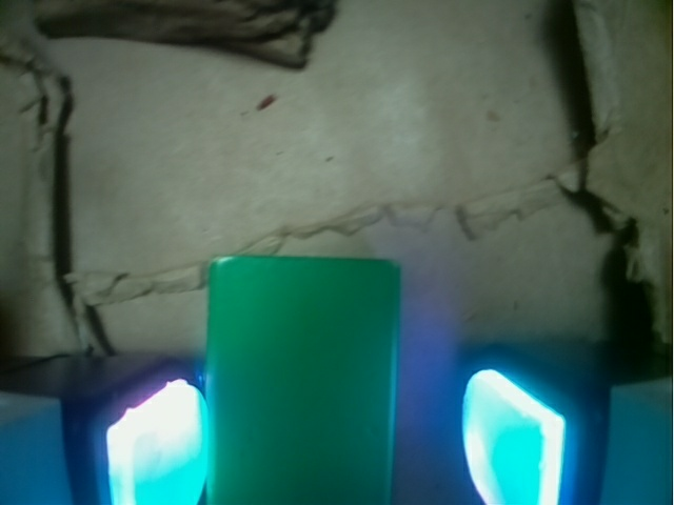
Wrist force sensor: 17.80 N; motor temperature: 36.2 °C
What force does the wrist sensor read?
The wrist force sensor reads 17.80 N.
How far does the green block at x=302, y=380 lie from the point of view of this shot (inches)?
2.0
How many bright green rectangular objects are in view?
There is one bright green rectangular object.
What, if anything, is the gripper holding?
Nothing yet
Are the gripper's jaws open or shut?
Open
